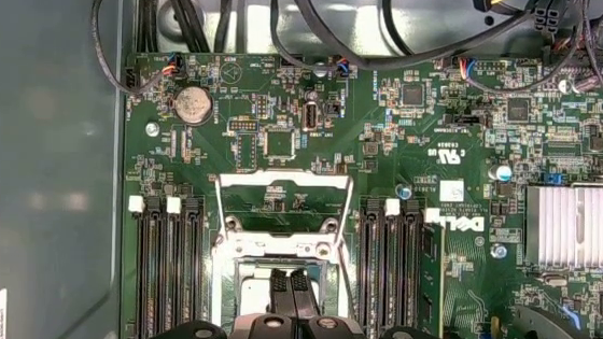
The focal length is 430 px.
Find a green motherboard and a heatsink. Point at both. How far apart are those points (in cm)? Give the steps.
Green motherboard: at (408, 164), depth ≈ 24.2 cm
Heatsink: at (564, 214), depth ≈ 22.8 cm
Gap in the image plane ≈ 8.5 cm
Depth gap = 24.2 - 22.8 = 1.4 cm
Distance = √(gap in the image plane² + depth gap²) = √(8.5² + 1.4²) = 8.6 cm
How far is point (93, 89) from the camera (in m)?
0.21
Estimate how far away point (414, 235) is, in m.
0.24
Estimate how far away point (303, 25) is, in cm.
25.9
